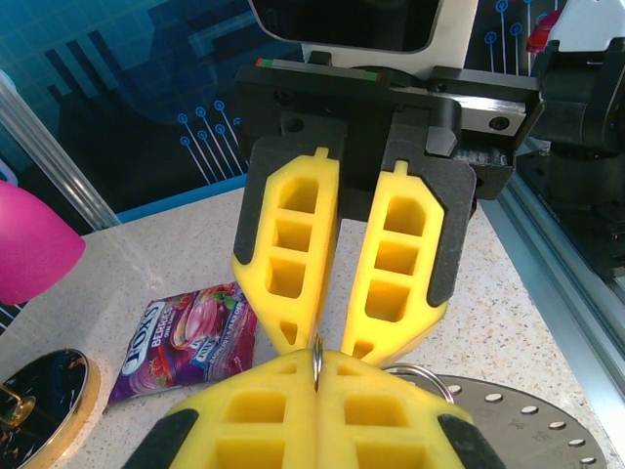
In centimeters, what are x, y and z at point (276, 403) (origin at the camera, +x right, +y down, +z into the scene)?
(-0.7, 3.2, 7.2)

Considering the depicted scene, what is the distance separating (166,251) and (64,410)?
0.263m

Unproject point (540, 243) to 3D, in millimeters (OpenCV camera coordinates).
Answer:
(220, 10, 364)

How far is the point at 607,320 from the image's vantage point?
0.286m

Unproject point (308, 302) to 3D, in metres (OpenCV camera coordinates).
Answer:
(-0.001, 0.018, 0.103)

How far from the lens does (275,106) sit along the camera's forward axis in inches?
4.77

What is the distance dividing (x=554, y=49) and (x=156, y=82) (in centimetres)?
57.5

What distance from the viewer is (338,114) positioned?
12.0cm

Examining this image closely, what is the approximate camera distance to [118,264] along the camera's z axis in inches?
24.07

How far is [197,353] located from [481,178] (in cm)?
31.5

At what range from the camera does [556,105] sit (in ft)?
0.986

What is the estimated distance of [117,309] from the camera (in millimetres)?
515

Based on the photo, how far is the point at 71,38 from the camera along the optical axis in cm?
59.7

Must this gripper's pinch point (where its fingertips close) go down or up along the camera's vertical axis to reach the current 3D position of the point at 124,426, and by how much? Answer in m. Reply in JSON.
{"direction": "down", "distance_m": 0.150}

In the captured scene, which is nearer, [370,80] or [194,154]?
[370,80]

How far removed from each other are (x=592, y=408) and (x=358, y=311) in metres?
0.238

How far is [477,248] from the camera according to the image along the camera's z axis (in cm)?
37.8

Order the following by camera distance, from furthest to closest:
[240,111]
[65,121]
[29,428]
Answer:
[65,121] → [29,428] → [240,111]

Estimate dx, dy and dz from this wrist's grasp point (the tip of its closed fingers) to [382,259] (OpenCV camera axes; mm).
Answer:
(18, -27, 14)

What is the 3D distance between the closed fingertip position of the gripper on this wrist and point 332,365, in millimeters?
13

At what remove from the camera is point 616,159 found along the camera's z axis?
0.315 metres

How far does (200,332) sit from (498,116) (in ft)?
1.134

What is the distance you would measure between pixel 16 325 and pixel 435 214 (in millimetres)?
692

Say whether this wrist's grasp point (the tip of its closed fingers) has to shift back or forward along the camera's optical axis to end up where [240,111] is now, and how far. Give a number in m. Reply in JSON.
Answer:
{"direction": "forward", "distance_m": 0.033}

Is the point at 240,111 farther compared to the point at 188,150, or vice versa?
the point at 188,150

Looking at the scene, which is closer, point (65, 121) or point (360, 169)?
point (360, 169)

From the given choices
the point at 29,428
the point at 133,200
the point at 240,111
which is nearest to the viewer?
the point at 240,111
